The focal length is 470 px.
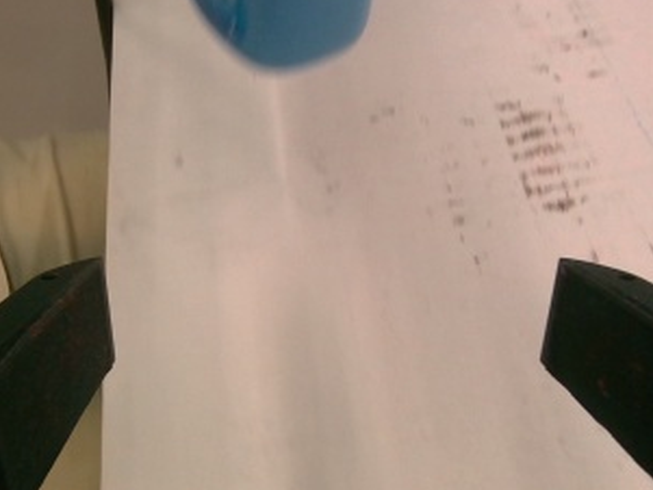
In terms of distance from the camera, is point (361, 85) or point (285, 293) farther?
point (361, 85)

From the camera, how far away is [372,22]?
30.1 cm

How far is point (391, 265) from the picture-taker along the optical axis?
24.2cm

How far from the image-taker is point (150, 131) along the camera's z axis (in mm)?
259

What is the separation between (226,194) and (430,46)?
15.8 cm

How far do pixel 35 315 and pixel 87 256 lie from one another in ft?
1.207

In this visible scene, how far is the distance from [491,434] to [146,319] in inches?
6.56

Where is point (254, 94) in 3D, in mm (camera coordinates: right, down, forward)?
(-42, -88, 274)

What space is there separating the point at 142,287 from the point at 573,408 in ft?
0.688

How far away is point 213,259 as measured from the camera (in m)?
0.235

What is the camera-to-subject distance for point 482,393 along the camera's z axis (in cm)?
22.2

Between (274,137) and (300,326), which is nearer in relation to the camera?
(300,326)

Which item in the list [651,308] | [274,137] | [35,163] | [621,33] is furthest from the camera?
[35,163]

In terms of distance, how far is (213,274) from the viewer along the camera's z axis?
0.232 m

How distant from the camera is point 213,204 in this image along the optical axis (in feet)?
0.806

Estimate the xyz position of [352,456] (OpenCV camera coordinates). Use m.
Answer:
(0.011, 0.092, 0.206)

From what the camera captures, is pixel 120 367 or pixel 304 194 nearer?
pixel 120 367

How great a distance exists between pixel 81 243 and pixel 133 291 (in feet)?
0.688

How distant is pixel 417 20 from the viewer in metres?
0.305

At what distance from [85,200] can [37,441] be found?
0.371m

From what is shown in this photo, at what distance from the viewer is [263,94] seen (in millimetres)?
274

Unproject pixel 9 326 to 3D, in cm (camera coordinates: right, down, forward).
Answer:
(-4.6, 1.2, 6.4)

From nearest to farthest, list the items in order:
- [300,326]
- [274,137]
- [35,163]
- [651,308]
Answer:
[651,308] < [300,326] < [274,137] < [35,163]
